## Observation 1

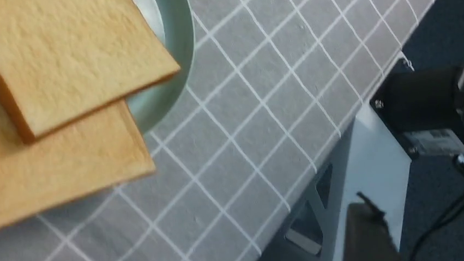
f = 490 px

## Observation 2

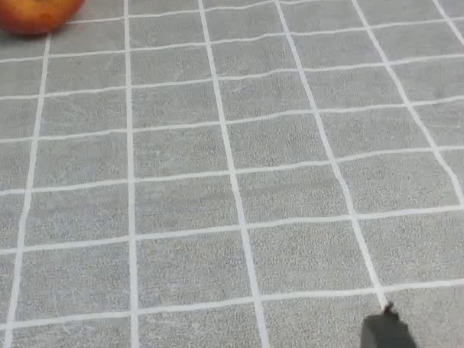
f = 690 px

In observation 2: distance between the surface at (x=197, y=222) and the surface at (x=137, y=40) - 15.6 centimetres
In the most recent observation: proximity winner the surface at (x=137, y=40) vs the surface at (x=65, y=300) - the surface at (x=65, y=300)
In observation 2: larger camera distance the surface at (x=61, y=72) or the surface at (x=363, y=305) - the surface at (x=61, y=72)
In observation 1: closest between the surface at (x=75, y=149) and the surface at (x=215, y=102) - the surface at (x=75, y=149)
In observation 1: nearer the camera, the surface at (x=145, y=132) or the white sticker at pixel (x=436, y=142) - the surface at (x=145, y=132)
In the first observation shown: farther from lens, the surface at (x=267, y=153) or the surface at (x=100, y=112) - the surface at (x=267, y=153)
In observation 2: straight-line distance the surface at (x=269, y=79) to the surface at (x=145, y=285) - 14.7 centimetres
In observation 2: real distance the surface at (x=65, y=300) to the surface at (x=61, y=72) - 16.3 centimetres
